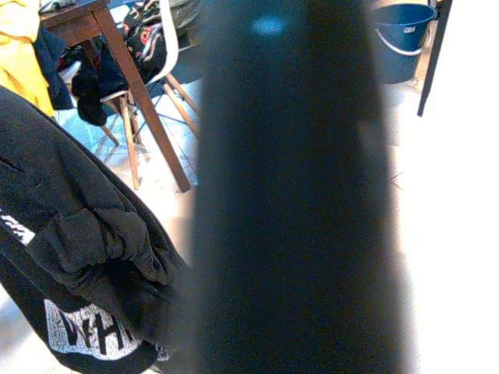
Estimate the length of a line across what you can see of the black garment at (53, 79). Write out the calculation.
Real span: about 19.8 cm
Edges: (47, 30), (57, 109)
Apparent span = sqrt((57 - 47)^2 + (109 - 30)^2) = 80 px
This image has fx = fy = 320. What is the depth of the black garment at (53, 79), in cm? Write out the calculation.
Distance = focal length * real span / apparent span = 320 * 19.8 / 80 = 79.2 cm
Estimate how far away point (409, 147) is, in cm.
112.3
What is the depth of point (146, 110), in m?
1.009
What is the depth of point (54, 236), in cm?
27.6
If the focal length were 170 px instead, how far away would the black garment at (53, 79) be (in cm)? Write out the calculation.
Distance = focal length * real span / apparent span = 170 * 19.8 / 80 = 42.1 cm
